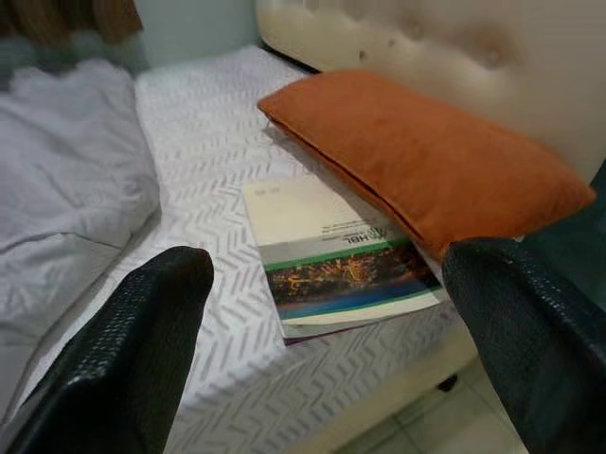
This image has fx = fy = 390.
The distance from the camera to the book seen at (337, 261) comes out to 481 mm.
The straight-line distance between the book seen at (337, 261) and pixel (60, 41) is 850 mm.
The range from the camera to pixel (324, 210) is 554 mm.
